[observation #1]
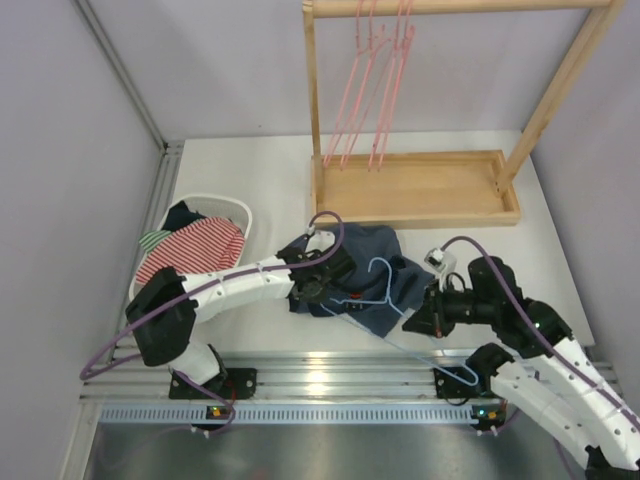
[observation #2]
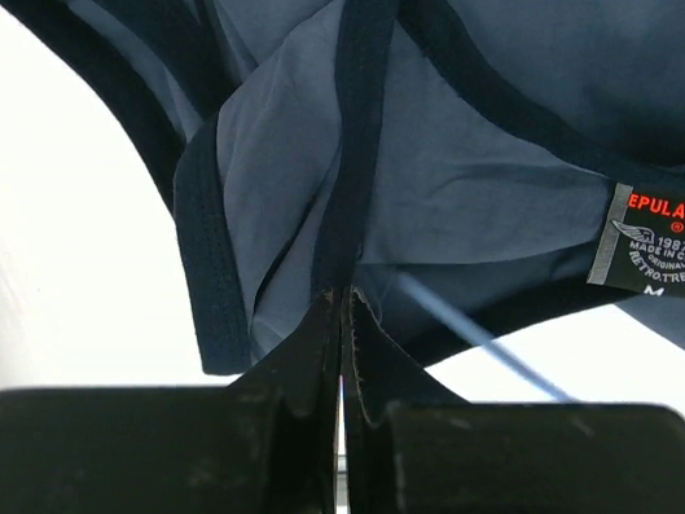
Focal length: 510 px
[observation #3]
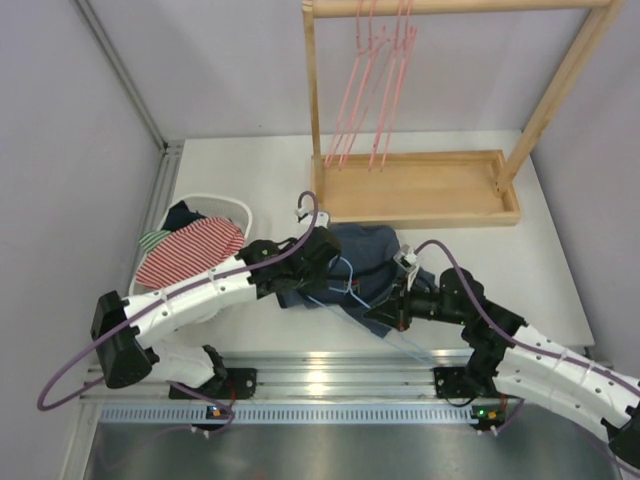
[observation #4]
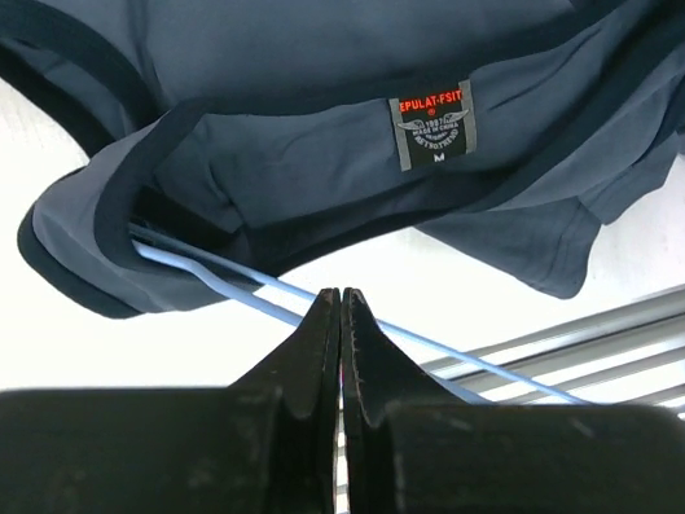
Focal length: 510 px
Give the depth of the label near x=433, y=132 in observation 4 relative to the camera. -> 253 mm
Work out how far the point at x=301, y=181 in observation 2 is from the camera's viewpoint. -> 151 mm
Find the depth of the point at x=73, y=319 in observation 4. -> 287 mm
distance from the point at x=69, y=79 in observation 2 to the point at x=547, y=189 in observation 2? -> 176 mm
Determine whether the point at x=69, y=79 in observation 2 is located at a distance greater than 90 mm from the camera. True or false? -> true
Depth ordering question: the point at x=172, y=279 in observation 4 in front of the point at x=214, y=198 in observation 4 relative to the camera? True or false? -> true
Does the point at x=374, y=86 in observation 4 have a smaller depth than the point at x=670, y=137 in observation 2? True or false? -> false
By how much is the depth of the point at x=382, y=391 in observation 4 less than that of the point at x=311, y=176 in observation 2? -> 76 mm
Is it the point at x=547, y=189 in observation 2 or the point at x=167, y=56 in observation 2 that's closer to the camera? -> the point at x=167, y=56 in observation 2
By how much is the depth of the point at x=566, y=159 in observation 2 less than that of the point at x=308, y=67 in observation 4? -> 89 mm
